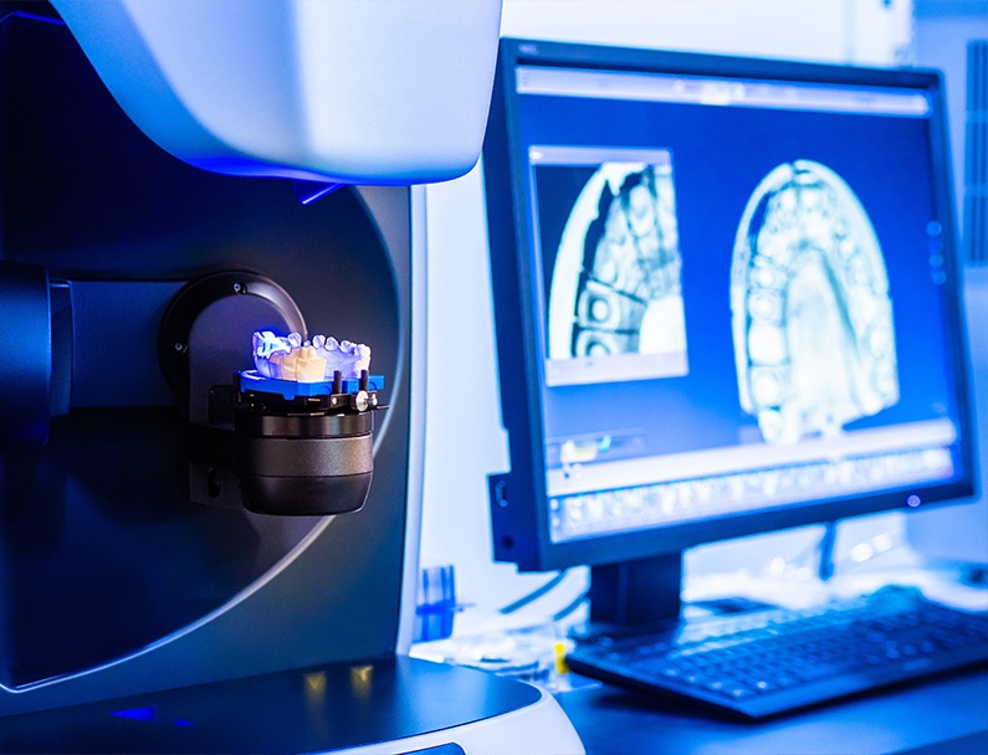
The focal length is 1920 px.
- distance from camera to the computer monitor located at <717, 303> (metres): 1.41
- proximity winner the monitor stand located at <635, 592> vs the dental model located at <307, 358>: dental model
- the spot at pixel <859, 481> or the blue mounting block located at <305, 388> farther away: spot at pixel <859, 481>
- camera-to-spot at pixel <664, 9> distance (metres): 1.64
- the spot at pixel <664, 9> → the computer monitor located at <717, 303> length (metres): 0.35
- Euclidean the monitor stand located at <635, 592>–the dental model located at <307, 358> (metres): 0.48
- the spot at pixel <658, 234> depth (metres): 1.37
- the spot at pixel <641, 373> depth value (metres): 1.36
